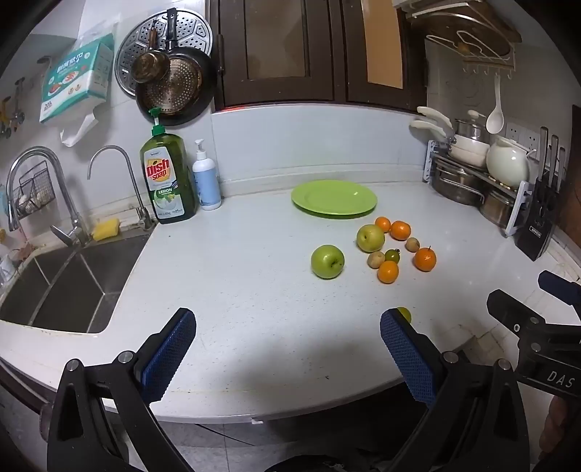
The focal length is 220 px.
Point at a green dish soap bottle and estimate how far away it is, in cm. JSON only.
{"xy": [164, 166], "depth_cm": 43.6}
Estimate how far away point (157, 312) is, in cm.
28.7
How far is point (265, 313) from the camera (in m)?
0.289
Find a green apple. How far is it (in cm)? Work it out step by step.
Location: (327, 259)
Edge pixels: (327, 244), (327, 278)
Size in the image = 278 - 244 = 34 px
Real size ≈ 4.9 cm
Depth = focal length × real size / size in the image = 220 × 4.9 / 34 = 31.7 cm
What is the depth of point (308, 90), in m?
0.563
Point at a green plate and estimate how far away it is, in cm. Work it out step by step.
Location: (325, 197)
Edge pixels: (291, 194), (377, 201)
Size in the image = √((377 - 291)² + (201 - 194)²) = 86 px
Real size ≈ 22.2 cm
Depth = focal length × real size / size in the image = 220 × 22.2 / 86 = 56.8 cm
